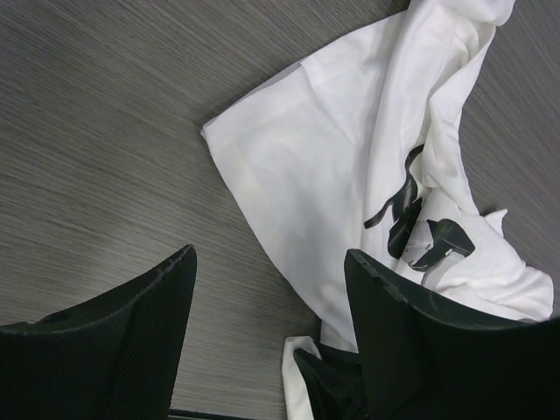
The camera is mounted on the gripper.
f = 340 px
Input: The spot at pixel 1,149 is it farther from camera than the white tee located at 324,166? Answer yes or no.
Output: No
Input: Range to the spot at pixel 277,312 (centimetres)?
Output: 31.0
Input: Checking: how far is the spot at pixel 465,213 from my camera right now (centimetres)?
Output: 33.3
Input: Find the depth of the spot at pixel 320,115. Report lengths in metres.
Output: 0.283
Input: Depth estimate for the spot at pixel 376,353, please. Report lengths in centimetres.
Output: 10.5
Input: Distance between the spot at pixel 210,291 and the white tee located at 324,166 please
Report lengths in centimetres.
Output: 14.1
